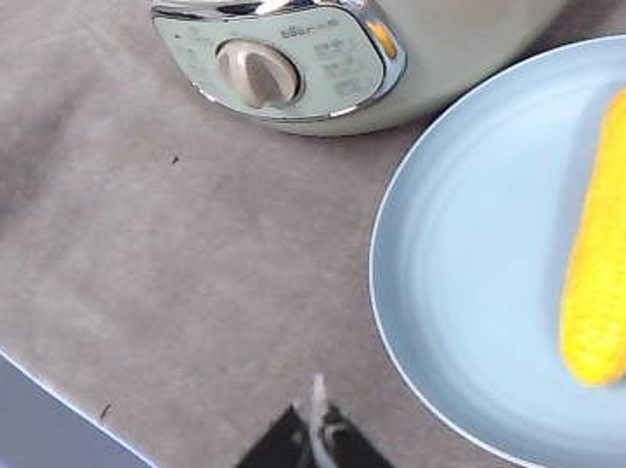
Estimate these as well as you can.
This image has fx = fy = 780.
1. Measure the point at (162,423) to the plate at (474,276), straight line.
17.3 centimeters
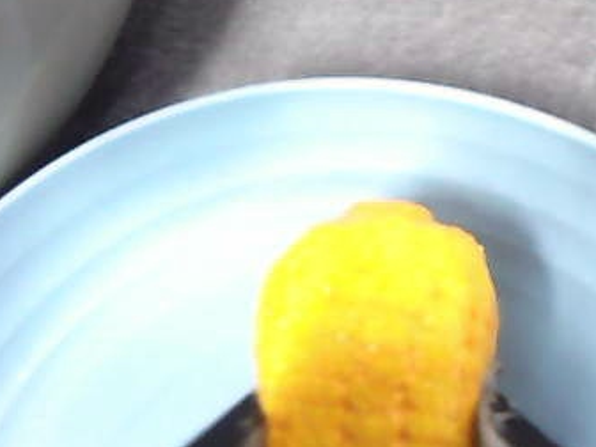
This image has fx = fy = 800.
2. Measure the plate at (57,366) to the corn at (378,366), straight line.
8.5 centimeters
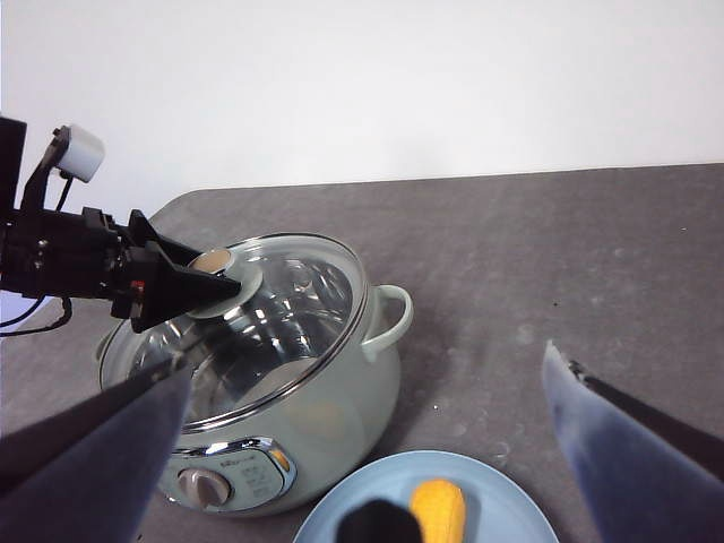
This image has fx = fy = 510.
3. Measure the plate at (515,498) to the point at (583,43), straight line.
55.0 centimeters
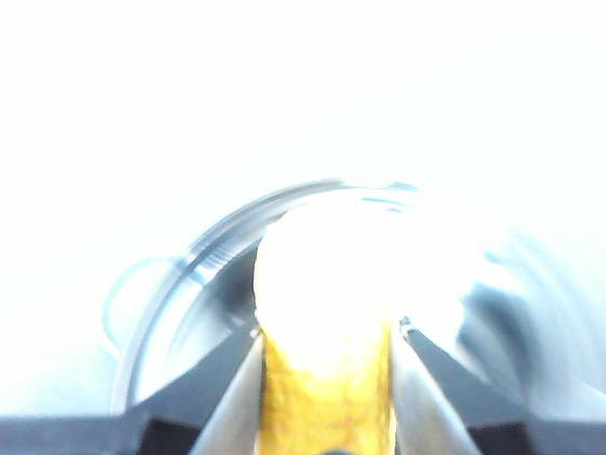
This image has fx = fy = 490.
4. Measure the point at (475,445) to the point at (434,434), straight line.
2.1 centimeters
